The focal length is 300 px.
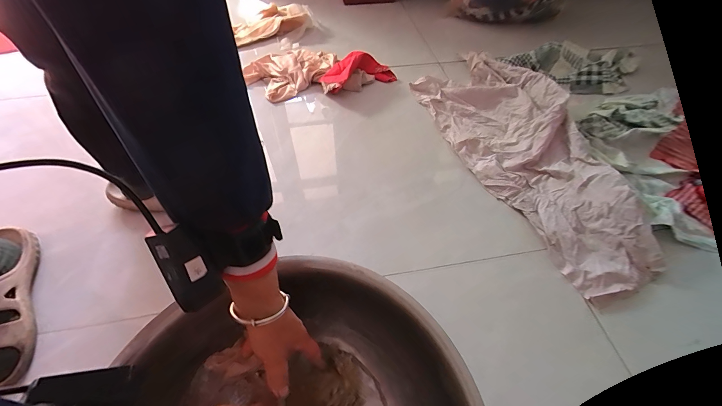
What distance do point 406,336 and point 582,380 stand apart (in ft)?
1.042

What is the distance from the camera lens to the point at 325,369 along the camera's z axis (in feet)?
1.218

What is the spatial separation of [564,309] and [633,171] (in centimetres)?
35.1

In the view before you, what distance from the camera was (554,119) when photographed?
0.628 meters

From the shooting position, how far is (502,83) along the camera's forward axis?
0.759 meters

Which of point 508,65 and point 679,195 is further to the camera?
point 508,65

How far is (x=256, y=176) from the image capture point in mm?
261

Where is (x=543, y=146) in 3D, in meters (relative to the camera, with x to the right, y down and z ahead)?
(0.368, -0.114, 0.610)

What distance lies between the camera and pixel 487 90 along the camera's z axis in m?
0.772

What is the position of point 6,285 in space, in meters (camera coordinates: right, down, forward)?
(-0.488, 0.114, 0.417)

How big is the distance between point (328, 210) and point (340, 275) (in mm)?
192

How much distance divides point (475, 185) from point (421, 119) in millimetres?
219

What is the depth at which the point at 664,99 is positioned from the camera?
74.6cm

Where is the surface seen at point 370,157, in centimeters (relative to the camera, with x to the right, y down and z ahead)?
(2.1, -9.6, 64.3)

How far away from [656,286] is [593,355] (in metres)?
0.166

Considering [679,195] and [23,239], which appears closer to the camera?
[23,239]

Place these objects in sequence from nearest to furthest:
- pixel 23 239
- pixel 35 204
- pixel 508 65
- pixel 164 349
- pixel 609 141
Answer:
pixel 164 349
pixel 23 239
pixel 35 204
pixel 609 141
pixel 508 65

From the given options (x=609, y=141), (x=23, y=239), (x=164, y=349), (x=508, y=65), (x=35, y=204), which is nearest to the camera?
(x=164, y=349)

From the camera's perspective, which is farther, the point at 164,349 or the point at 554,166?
the point at 554,166

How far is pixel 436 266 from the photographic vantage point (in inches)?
19.84

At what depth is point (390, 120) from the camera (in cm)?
70.7

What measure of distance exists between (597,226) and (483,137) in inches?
10.83

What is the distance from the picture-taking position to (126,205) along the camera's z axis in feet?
1.757
